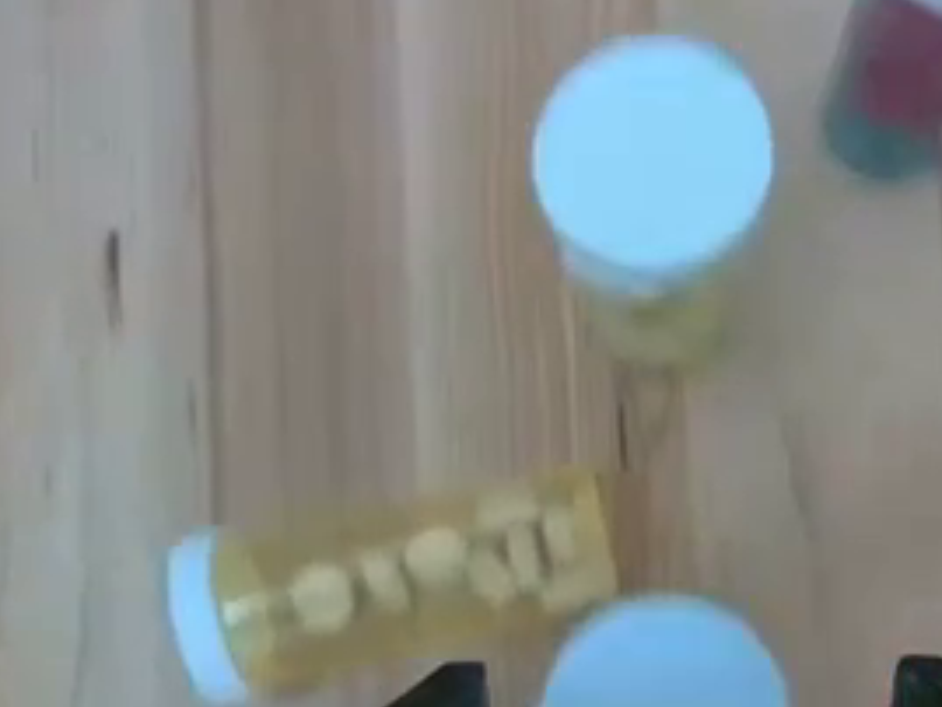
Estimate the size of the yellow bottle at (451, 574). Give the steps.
Physical size ≈ 6.6 cm
Edge pixels: (172, 625), (606, 546)
Size in pixels = √((606 − 172)² + (625 − 546)²) = 441 px
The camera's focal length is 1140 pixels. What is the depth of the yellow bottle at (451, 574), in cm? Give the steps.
Depth = focal length × physical size ÷ size in pixels = 1140 × 6.6 ÷ 441 = 17.1 cm
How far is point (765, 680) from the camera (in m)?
0.128
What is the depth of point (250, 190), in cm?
19.0
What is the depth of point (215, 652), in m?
0.159
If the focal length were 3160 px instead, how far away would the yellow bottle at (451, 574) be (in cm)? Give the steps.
Depth = focal length × physical size ÷ size in pixels = 3160 × 6.6 ÷ 441 = 47.3 cm
